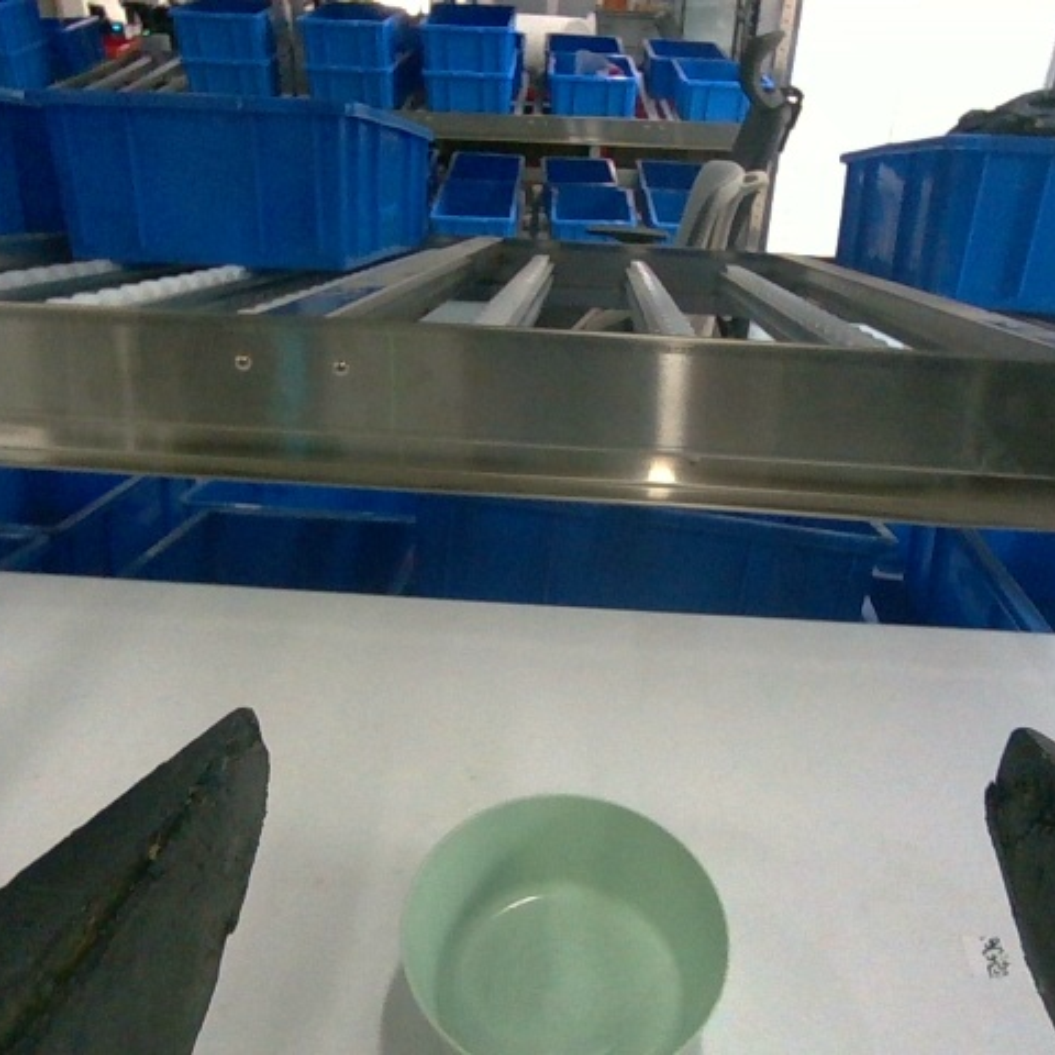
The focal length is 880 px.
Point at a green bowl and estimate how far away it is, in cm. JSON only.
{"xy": [568, 930], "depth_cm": 37.1}
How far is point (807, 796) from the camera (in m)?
0.444
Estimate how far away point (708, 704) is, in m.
0.507
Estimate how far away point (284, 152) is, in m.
0.941
